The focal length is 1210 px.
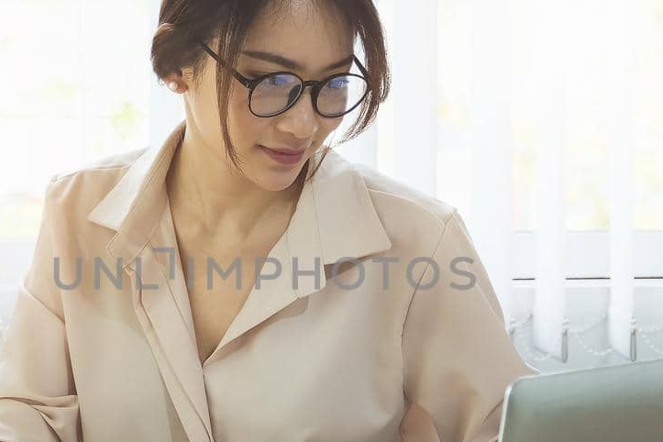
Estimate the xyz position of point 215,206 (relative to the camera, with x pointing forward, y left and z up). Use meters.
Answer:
(1.58, 0.15, 0.02)

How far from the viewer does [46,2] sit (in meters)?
2.09

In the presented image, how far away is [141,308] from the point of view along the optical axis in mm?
1490

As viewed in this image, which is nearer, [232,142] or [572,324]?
[232,142]

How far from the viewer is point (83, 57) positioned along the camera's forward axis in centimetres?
207

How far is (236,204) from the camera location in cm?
158

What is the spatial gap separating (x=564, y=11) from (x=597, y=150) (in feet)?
0.86

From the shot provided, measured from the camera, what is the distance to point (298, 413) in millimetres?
1458

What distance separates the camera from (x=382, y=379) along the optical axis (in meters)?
1.52

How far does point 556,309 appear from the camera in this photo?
7.16 ft

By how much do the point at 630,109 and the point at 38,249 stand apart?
1147mm

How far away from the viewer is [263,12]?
1428 millimetres

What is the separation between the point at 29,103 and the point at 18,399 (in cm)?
78

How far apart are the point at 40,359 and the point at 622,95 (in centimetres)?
120

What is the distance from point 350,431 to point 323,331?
0.13 m

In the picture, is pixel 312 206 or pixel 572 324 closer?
pixel 312 206

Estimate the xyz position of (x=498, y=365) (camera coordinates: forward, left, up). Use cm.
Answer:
(148, -20, -18)

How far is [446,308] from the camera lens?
1508mm

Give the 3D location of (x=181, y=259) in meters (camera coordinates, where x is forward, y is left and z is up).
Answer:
(1.56, 0.20, -0.05)

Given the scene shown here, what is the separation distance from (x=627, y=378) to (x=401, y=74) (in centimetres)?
139

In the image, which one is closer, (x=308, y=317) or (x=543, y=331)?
(x=308, y=317)
